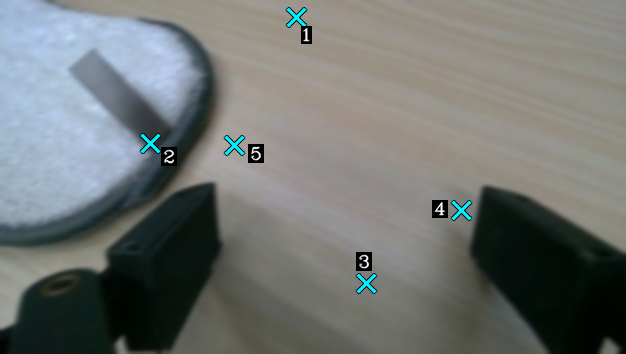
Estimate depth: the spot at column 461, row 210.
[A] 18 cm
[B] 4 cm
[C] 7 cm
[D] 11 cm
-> D
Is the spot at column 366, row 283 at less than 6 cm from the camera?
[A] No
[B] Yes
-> A
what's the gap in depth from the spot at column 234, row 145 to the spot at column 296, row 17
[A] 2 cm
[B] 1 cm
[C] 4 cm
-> C
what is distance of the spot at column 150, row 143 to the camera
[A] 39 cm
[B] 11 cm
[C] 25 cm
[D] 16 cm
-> B
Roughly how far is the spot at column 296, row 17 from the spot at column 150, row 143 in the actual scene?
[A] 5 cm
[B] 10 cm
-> B
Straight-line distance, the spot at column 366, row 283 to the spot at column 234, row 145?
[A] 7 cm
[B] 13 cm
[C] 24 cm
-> A
